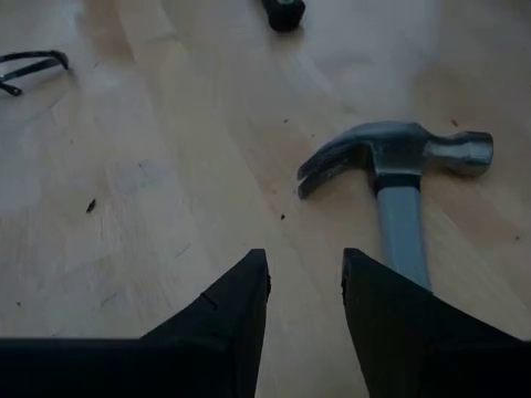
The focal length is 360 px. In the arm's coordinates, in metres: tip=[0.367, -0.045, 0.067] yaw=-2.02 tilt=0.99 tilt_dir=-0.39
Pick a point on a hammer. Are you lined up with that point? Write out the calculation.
Hammer: pixel (389, 148)
Spot straight below the gripper: (304, 332)
Offset right in the picture ~ 0.053 m
Offset up in the picture ~ 0.092 m
Picture right, in the arm's axes = (cos(yaw), sin(yaw)) = (cos(-2.02), sin(-2.02)) = (-0.434, -0.901)
Picture up, in the arm's axes = (-sin(yaw), cos(yaw)) = (0.901, -0.434)
Move = offset right * picture right + offset up * picture up = 0.053 * (-0.434, -0.901) + 0.092 * (0.901, -0.434) = (0.060, -0.088) m
Goal = tip + move = (0.367, -0.045) + (0.060, -0.088) = (0.427, -0.133) m
Distance to move = sqrt(0.060**2 + (-0.088)**2) = 0.107 m
Lined up (within 0.02 m)? 0.107 >= 0.02, so no
